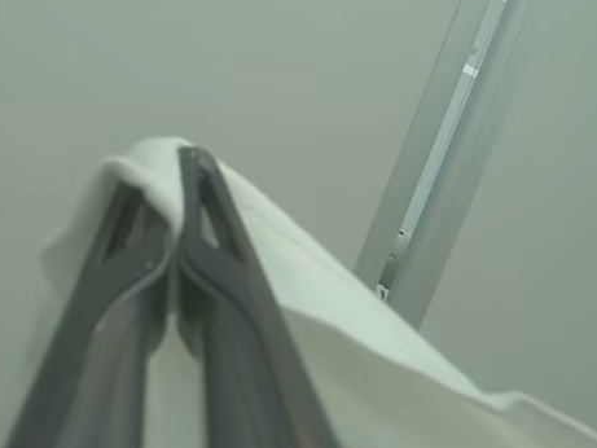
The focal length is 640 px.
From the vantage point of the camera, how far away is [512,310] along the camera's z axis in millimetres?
581

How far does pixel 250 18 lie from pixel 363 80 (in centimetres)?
10.1

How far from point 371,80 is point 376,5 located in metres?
0.06

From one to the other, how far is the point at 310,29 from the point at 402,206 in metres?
0.16

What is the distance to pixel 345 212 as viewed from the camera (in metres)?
0.53

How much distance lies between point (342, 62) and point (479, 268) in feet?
0.67

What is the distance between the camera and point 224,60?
470 millimetres

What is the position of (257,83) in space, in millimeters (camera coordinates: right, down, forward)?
(-30, -107, 480)

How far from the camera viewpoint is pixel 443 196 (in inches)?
21.51

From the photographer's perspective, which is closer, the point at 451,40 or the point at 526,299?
the point at 451,40

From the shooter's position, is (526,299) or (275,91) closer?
(275,91)

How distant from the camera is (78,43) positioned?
1.429ft

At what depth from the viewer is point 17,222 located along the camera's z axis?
0.45 meters

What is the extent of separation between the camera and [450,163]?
0.54m

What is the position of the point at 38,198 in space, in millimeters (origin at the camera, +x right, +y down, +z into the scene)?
(-193, -17, 452)

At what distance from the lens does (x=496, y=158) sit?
0.55 meters

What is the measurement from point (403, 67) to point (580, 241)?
0.692 feet

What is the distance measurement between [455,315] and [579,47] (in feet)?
0.78

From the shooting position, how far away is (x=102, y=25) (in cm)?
43.8

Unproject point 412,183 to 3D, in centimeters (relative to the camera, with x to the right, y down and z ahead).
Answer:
(8.8, -3.4, 53.6)
